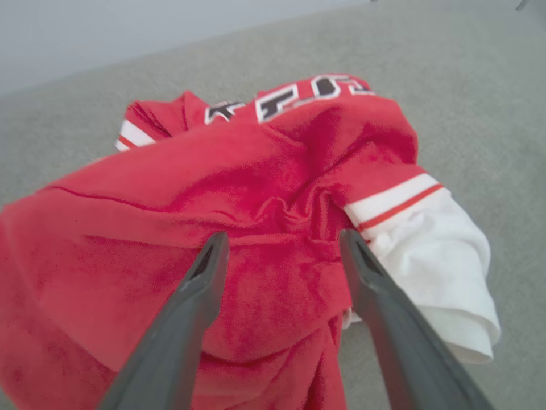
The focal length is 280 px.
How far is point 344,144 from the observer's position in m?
0.156

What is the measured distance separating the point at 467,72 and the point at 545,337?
254 mm

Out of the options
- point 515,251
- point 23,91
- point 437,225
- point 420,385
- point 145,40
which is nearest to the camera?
point 420,385

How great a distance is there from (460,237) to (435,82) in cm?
19.1

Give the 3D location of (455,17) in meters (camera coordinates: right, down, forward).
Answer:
(0.245, -0.251, 0.348)

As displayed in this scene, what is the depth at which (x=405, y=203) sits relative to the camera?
14.7 centimetres

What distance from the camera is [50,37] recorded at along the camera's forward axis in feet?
1.050

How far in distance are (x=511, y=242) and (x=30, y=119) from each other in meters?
0.372

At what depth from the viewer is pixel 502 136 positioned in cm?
23.6

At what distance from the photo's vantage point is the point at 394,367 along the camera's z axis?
0.203 feet

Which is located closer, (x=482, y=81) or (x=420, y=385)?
(x=420, y=385)

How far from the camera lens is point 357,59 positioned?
271 millimetres

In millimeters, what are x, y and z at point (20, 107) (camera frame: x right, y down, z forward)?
(-201, -78, 222)

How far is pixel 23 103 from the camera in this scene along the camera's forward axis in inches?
8.78

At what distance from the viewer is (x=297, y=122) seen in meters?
0.149

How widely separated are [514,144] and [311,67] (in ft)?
0.644

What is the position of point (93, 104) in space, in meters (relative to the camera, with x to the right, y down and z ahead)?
(-0.143, -0.080, 0.224)

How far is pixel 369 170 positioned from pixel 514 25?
425mm

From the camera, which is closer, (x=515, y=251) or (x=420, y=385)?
(x=420, y=385)

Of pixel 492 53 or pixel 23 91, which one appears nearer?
pixel 23 91

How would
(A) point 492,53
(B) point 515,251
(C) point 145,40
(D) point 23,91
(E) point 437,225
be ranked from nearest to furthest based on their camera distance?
(E) point 437,225 < (B) point 515,251 < (D) point 23,91 < (A) point 492,53 < (C) point 145,40

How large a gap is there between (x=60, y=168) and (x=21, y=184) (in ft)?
0.082

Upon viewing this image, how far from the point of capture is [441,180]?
0.672 feet
